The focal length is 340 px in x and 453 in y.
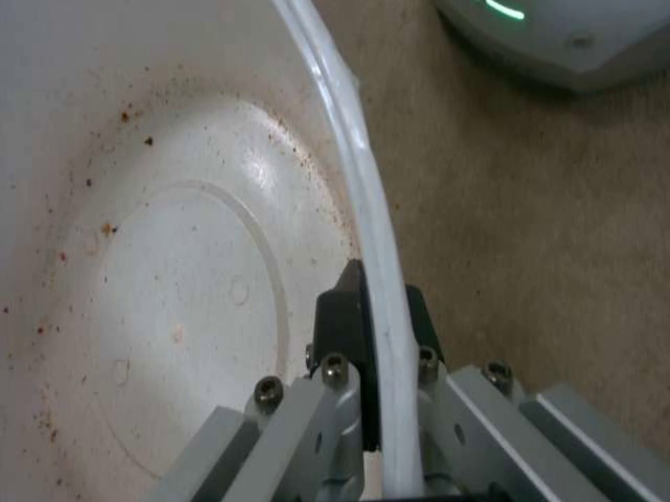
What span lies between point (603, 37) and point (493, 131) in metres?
0.217

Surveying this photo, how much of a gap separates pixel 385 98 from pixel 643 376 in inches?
23.79

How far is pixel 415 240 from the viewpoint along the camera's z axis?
721 mm

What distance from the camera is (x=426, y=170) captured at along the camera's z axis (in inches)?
27.98

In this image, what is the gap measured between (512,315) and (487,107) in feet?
1.008

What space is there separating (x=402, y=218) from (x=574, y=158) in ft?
1.051

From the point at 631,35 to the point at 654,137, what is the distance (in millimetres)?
204

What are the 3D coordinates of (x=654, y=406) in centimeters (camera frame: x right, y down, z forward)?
(53.9, 19.7, 57.2)

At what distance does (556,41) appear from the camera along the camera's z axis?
1.593ft

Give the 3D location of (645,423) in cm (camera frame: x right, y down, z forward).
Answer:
(53.1, 22.1, 57.9)

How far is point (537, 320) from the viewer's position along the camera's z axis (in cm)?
63.4

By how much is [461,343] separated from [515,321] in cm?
10.6

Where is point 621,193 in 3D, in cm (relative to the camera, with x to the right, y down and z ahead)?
(49.6, -7.5, 58.5)

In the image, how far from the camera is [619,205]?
586 mm

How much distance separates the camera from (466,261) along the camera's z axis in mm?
682

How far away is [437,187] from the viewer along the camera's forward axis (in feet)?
2.303

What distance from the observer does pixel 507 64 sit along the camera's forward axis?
614 mm

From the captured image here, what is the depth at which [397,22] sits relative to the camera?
73.1 centimetres
